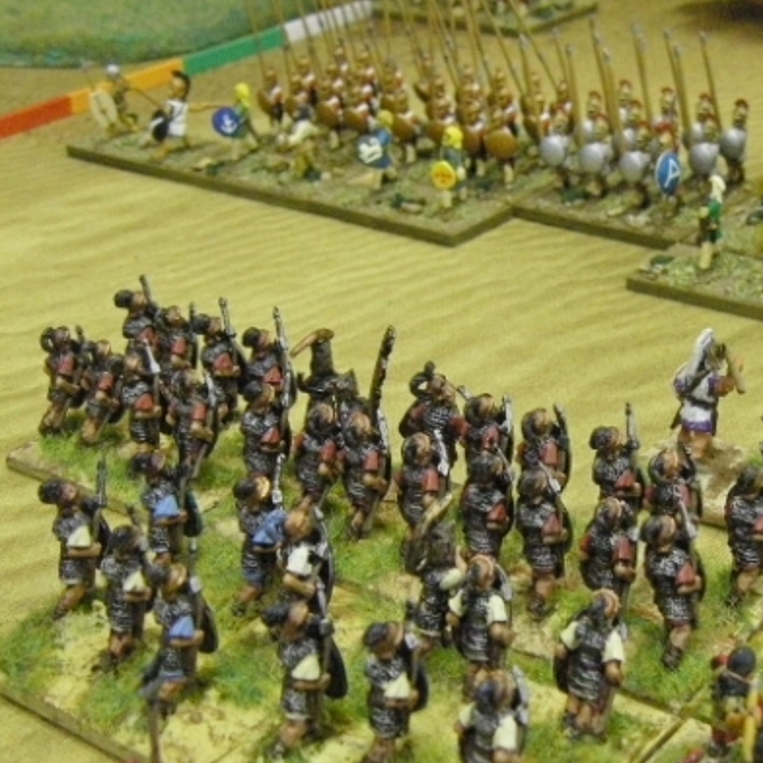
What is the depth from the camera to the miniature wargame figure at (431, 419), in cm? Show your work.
Edge pixels: (429, 361), (452, 467)
Actual size across the line of sight ≈ 1.6 cm
Size in the image = √((452 − 429)² + (467 − 361)²) = 108 px
Focal length ≈ 1650 px
Distance = focal length × actual size / size in the image = 1650 × 1.6 / 108 = 24.4 cm
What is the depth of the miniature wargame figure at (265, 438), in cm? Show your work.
Edge pixels: (265, 384), (271, 481)
Actual size across the line of sight ≈ 1.4 cm
Size in the image = √((271 − 265)² + (481 − 384)²) = 97 px
Distance = focal length × actual size / size in the image = 1650 × 1.4 / 97 = 23.8 cm
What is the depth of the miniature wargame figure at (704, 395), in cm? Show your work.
Edge pixels: (712, 328), (695, 461)
Actual size across the line of sight ≈ 2.0 cm
Size in the image = √((712 − 695)² + (461 − 328)²) = 134 px
Distance = focal length × actual size / size in the image = 1650 × 2.0 / 134 = 24.6 cm
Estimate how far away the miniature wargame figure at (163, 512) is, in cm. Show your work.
Edge pixels: (158, 451), (171, 560)
Actual size across the line of sight ≈ 1.5 cm
Size in the image = √((171 − 158)² + (560 − 451)²) = 110 px
Distance = focal length × actual size / size in the image = 1650 × 1.5 / 110 = 22.5 cm
